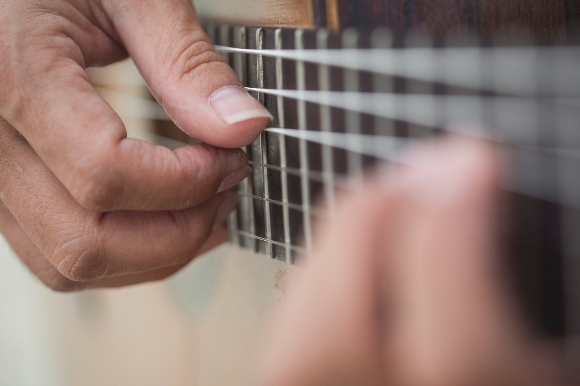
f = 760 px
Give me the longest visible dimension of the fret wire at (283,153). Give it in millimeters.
58 millimeters
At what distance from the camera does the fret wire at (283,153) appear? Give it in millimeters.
189 millimeters
